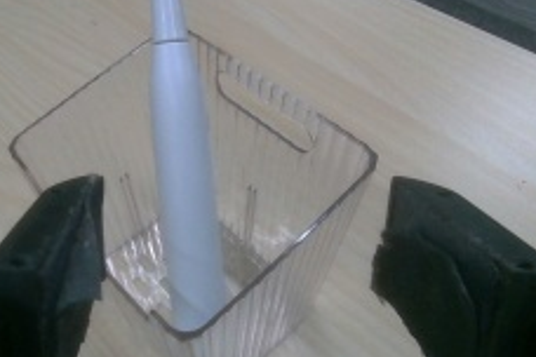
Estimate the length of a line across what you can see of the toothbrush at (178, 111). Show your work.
Actual size: about 2.0 cm
Edges: (154, 114), (203, 108)
Apparent size = sqrt((203 - 154)^2 + (114 - 108)^2) = 49 px
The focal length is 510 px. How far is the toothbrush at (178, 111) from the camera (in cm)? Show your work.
Depth = focal length * actual size / apparent size = 510 * 2.0 / 49 = 20.8 cm
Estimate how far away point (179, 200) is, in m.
0.21
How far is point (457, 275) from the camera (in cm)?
7.5
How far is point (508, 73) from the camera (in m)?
0.36
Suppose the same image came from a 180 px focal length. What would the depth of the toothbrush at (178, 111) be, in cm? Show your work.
Depth = focal length * actual size / apparent size = 180 * 2.0 / 49 = 7.3 cm
